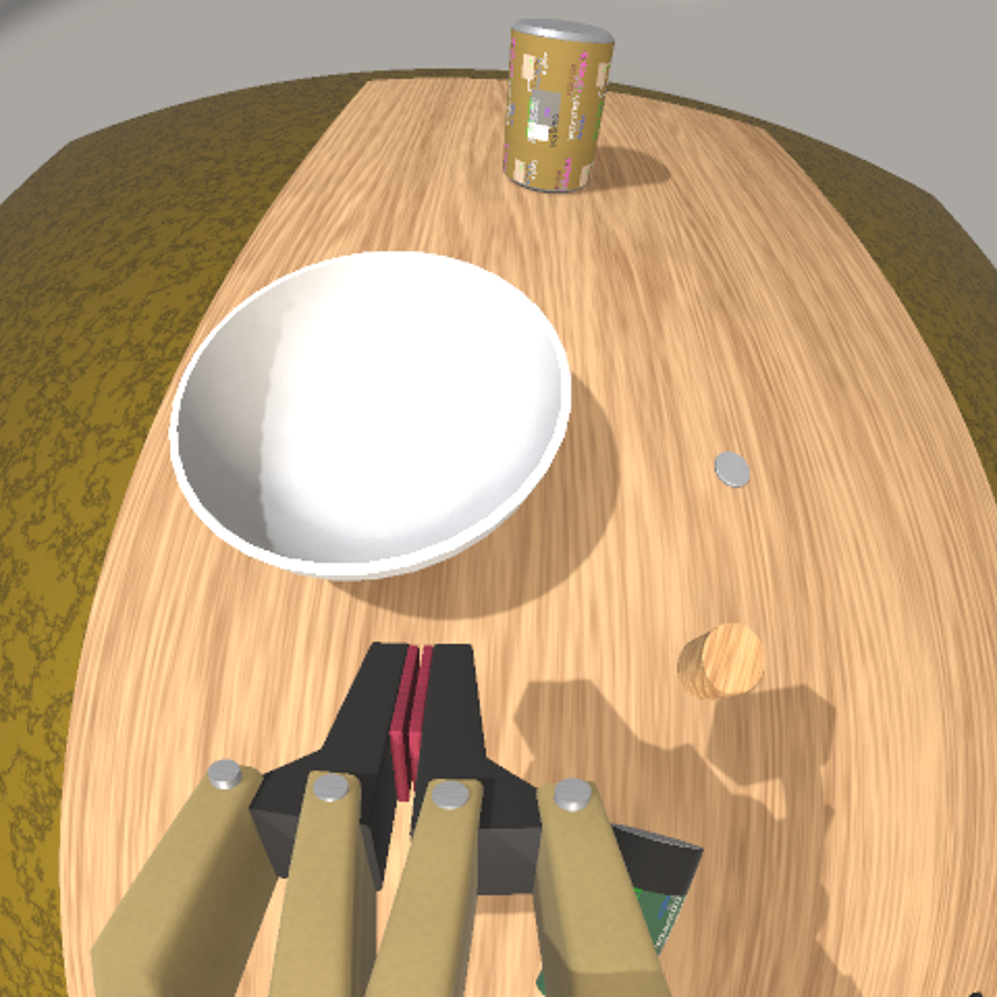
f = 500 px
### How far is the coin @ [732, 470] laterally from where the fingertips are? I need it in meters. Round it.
0.13 m to the right to line up with the coin @ [732, 470].

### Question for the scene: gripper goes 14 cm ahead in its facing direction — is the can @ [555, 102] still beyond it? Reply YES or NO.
YES

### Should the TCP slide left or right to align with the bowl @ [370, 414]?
Left, as far as I can tell.

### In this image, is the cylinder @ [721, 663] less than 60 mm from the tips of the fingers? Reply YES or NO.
NO

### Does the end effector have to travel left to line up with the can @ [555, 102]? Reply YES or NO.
NO

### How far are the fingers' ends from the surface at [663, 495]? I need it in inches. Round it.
Roughly 6 in.

